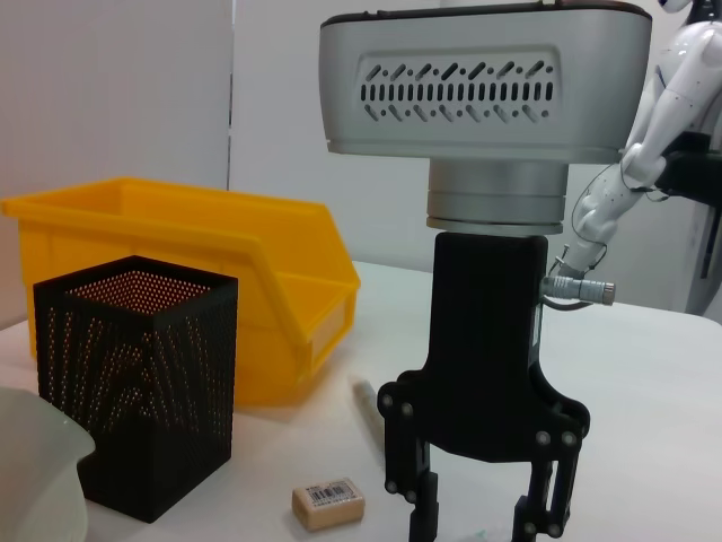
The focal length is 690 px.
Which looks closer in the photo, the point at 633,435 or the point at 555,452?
the point at 555,452

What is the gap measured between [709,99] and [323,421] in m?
1.632

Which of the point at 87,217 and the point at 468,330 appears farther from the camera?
the point at 87,217

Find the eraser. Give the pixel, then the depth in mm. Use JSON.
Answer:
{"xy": [328, 504], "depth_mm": 344}

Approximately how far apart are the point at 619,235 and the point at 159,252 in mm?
2176

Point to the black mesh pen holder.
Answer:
[137,385]

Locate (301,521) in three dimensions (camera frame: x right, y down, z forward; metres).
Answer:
(-0.026, 0.124, 0.347)

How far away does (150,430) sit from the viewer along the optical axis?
1.062 feet

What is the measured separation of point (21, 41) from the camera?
1.732 ft

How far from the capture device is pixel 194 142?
788mm

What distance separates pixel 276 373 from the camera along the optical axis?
0.444 meters

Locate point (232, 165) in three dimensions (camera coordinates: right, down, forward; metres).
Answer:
(-0.153, -0.138, 0.873)

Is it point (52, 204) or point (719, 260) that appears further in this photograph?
point (719, 260)

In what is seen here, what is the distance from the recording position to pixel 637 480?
415 millimetres

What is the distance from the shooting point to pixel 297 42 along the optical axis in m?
0.816

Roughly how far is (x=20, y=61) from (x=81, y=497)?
1.293 ft

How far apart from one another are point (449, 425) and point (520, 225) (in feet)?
0.251

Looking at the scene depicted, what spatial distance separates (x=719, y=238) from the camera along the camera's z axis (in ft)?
6.075

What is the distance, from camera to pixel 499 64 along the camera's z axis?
7.76 inches
